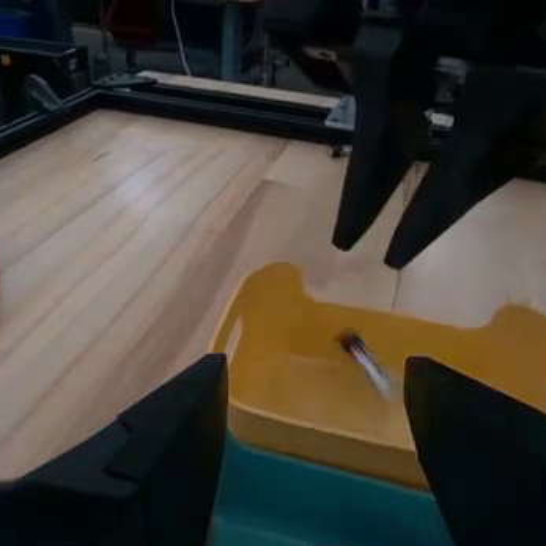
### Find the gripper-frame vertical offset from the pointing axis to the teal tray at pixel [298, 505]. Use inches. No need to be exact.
down 4

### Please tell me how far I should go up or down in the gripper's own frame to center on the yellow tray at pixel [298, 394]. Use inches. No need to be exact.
down 3

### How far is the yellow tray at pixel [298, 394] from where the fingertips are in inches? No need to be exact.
6

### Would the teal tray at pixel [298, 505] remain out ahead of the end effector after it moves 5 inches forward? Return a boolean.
false

